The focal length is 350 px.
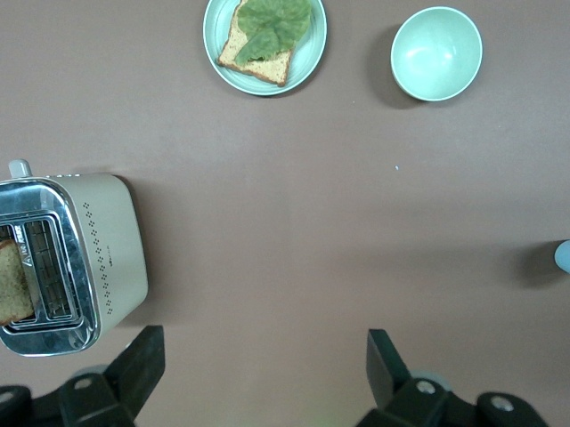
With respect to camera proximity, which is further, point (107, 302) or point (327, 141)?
point (327, 141)

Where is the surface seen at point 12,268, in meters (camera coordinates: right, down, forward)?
(-0.374, 0.069, 0.463)

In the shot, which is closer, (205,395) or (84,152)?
(84,152)

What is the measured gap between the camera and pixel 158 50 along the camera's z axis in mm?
583

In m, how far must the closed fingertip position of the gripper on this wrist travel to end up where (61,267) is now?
0.426

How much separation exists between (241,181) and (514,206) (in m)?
0.477

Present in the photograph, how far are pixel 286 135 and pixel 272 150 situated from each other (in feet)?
0.113

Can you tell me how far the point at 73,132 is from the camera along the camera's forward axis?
24.03 inches

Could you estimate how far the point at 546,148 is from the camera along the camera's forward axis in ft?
1.893

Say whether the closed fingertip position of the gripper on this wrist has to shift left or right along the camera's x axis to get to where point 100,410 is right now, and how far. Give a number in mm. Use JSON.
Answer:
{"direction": "left", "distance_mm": 40}

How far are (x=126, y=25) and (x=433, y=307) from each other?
73.0cm

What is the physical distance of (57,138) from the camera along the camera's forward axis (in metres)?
0.613

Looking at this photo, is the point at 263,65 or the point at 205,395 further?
the point at 205,395

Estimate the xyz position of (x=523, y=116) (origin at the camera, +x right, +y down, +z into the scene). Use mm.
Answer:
(393, -169, 571)

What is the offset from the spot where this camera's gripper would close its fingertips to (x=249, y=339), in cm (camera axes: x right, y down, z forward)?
(-6.2, 17.0, 49.1)

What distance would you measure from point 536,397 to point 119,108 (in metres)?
0.929

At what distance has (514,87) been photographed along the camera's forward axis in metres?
0.565

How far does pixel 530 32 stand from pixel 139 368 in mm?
709

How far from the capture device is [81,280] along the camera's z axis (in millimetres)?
468

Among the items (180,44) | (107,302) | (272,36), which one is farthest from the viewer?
(180,44)

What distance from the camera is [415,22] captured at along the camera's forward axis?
20.47 inches

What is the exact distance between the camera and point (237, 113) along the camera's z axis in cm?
59.3

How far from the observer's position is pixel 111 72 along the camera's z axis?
59.2 cm

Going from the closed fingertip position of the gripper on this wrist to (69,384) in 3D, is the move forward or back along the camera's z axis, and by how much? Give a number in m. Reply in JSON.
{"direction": "back", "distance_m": 0.059}

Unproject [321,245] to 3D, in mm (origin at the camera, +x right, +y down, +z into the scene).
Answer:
(61, 51, 621)

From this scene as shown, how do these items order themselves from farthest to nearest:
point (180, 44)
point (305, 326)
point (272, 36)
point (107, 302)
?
point (305, 326) > point (180, 44) > point (272, 36) > point (107, 302)

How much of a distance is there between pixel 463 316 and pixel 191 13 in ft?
2.341
